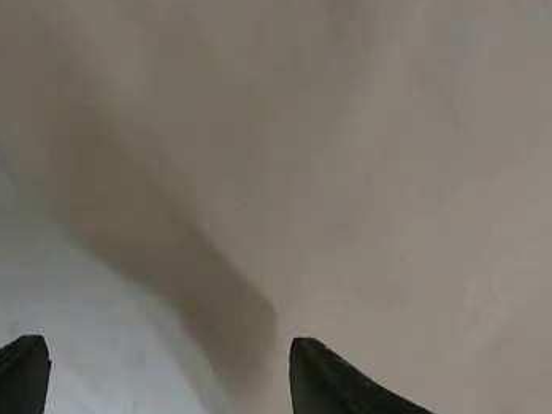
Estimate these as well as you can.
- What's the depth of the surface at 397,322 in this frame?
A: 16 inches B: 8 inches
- B: 8 inches
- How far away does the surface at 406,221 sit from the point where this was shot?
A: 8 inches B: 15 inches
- A: 8 inches
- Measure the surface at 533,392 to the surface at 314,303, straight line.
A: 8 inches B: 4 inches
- B: 4 inches
